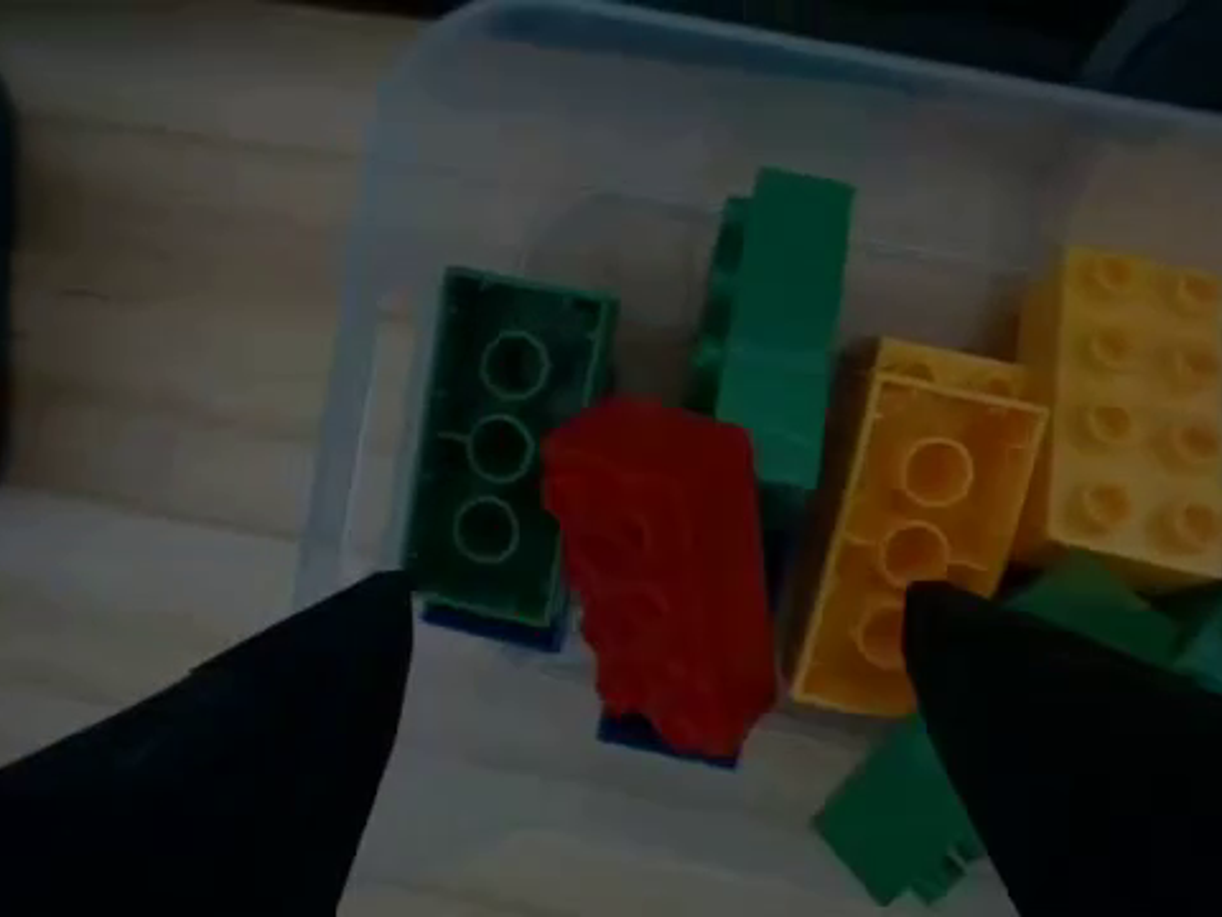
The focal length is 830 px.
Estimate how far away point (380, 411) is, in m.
0.208
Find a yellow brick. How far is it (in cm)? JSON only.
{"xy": [945, 454], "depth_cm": 15.5}
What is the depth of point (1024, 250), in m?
0.186
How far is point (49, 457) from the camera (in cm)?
21.9
